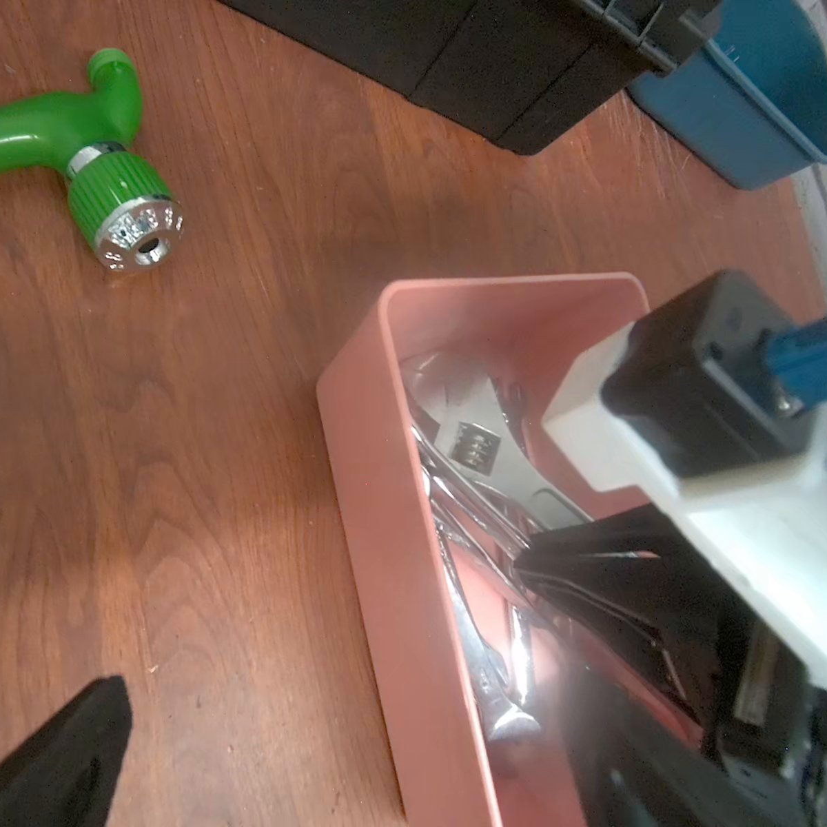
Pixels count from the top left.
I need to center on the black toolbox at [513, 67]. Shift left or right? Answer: right
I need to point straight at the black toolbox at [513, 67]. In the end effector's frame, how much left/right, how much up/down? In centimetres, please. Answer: 9.2 to the right and 13.6 up
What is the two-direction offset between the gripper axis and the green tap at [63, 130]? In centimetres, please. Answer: 11.0 to the left and 10.0 up
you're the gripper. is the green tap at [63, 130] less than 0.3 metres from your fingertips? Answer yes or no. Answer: yes
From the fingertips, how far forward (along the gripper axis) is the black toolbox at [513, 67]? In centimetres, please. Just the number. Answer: 25.6
